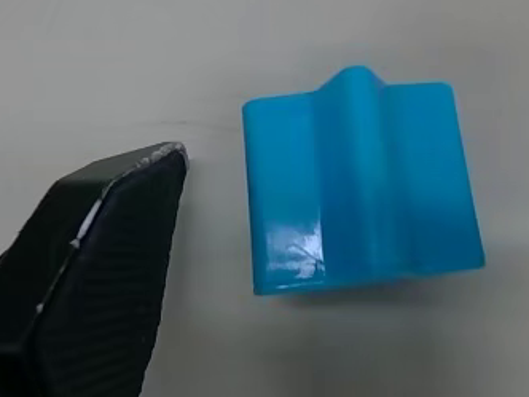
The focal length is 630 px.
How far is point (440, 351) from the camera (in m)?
0.10
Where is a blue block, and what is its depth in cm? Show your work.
Position in the image: (359, 184)
Opposite edges: (250, 189), (466, 162)
Size in pixels = √((466 - 250)² + (189 - 162)²) = 218 px
Real size ≈ 3.1 cm
Distance from the camera = focal length · real size / size in pixels = 630 · 3.1 / 218 = 9.0 cm
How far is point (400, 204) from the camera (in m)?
0.09
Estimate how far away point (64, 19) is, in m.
0.11
